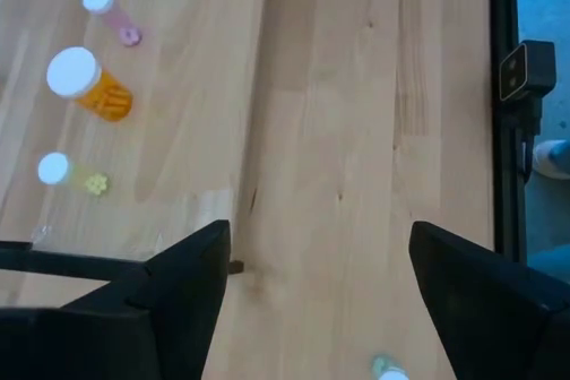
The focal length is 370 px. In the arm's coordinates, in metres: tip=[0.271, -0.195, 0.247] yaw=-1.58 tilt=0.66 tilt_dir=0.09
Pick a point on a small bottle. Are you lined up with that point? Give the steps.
Small bottle: at (60, 172)
Where the gripper would land if lowered vertically: (317, 279)
Gap right in the image ≈ -0.206 m
Gap up in the image ≈ 0.079 m
Image right, in the arm's axes = (cos(yaw), sin(yaw)) = (cos(-1.58), sin(-1.58)) = (-0.009, -1.000)
Image up, in the arm's axes = (-sin(yaw), cos(yaw)) = (1.000, -0.009)
Move = gap right × image right + gap up × image up = -0.206 × (-0.009, -1.000) + 0.079 × (1.000, -0.009) = (0.081, 0.205) m
New position = tip + move = (0.271, -0.195) + (0.081, 0.205) = (0.352, 0.010) m
Length of the move = √(0.081² + 0.205²) = 0.220 m
Lined up (within 0.02 m)? 0.220 ≥ 0.02, so no
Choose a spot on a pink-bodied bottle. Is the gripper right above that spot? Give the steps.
Pink-bodied bottle: at (97, 0)
Where the gripper would land if lowered vertically: (317, 279)
Gap right in the image ≈ -0.194 m
Gap up in the image ≈ 0.241 m
Image right, in the arm's axes = (cos(yaw), sin(yaw)) = (cos(-1.58), sin(-1.58)) = (-0.009, -1.000)
Image up, in the arm's axes = (-sin(yaw), cos(yaw)) = (1.000, -0.009)
Move = gap right × image right + gap up × image up = -0.194 × (-0.009, -1.000) + 0.241 × (1.000, -0.009) = (0.243, 0.192) m
New position = tip + move = (0.271, -0.195) + (0.243, 0.192) = (0.514, -0.003) m
Length of the move = √(0.243² + 0.192²) = 0.310 m
Lined up (within 0.02 m)? 0.310 ≥ 0.02, so no
